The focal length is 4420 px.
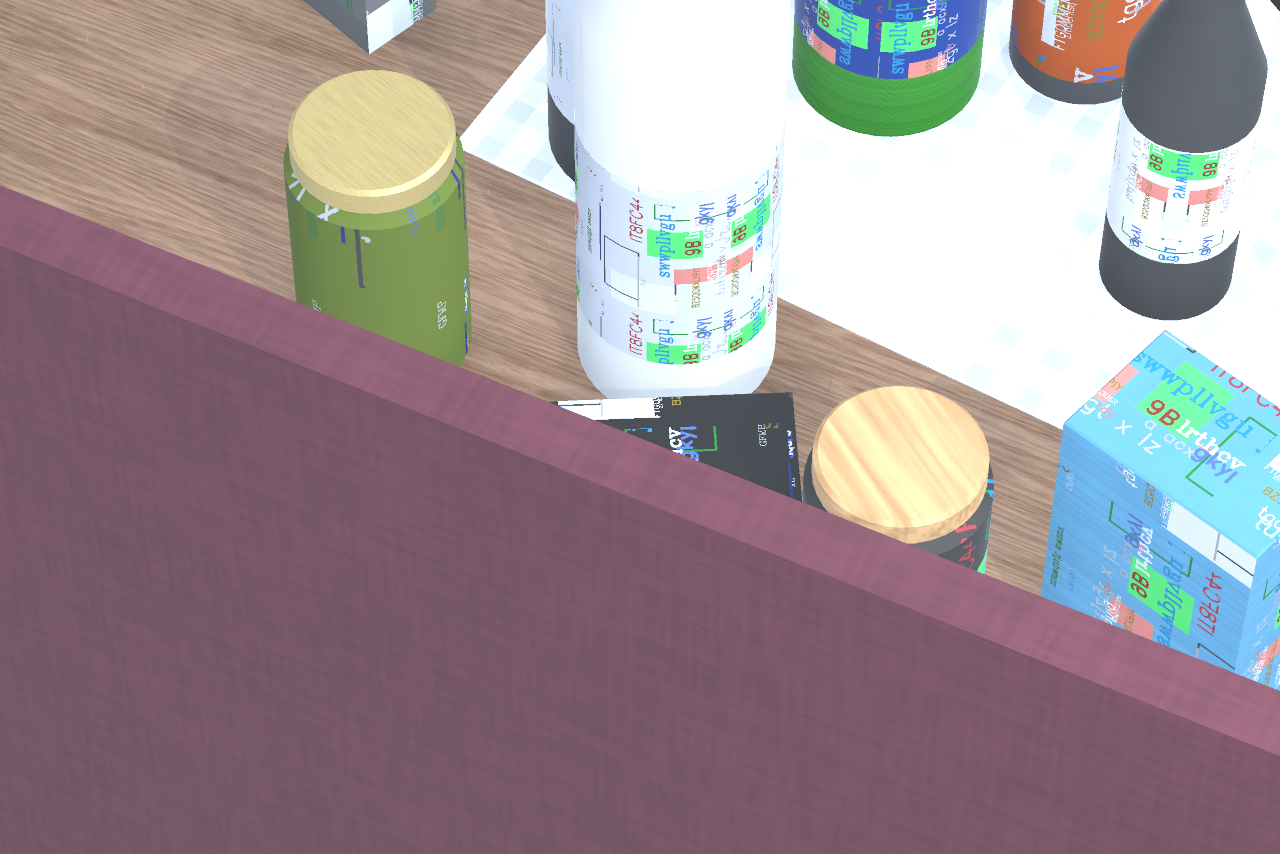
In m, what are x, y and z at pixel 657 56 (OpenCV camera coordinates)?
(0.007, -0.147, 1.751)

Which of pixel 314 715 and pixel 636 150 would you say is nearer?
pixel 314 715

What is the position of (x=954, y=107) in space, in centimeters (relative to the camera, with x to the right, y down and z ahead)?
(14.5, -14.7, 203.8)

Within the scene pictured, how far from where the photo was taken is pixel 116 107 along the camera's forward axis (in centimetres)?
204.6

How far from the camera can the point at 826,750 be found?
1.314m

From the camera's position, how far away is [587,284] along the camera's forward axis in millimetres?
1899

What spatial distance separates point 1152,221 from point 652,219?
236mm

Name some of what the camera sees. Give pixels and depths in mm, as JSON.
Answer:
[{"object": "jar", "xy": [381, 210], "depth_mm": 1838}]

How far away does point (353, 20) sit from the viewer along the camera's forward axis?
205.7 cm

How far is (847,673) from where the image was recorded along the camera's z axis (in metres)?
1.277

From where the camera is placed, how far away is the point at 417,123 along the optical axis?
1852mm

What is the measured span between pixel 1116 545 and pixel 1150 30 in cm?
23.3

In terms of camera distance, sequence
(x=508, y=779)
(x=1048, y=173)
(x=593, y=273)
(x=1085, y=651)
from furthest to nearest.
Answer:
(x=1048, y=173) > (x=593, y=273) > (x=508, y=779) > (x=1085, y=651)

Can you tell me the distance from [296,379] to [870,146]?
0.775 m

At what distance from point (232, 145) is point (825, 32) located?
0.911 ft

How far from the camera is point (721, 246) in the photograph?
1.848m

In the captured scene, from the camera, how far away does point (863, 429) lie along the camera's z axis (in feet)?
5.751

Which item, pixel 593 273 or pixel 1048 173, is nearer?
pixel 593 273
